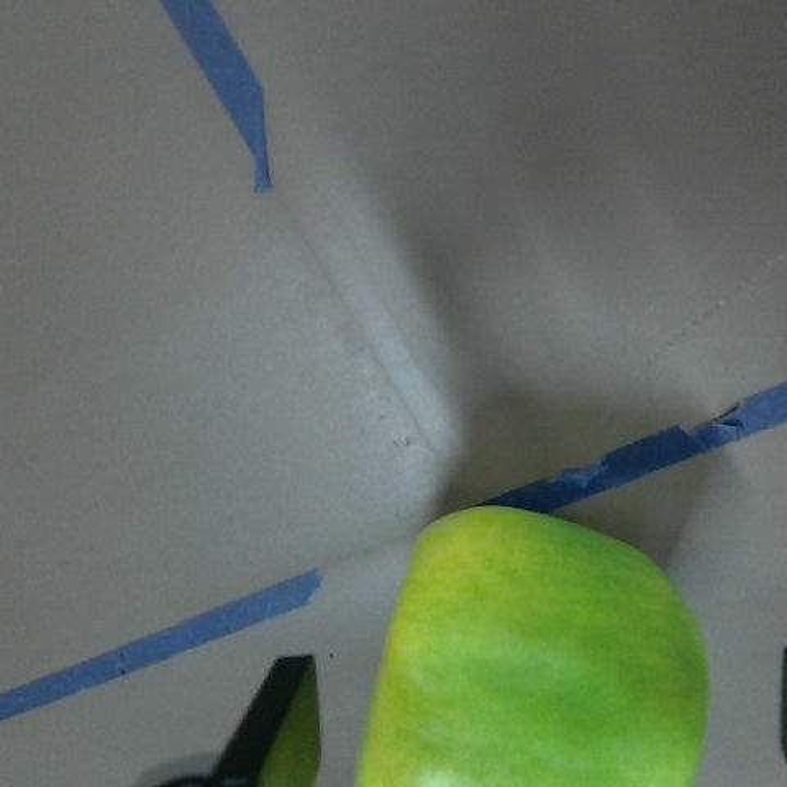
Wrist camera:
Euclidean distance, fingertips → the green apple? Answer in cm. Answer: around 1.4 centimetres
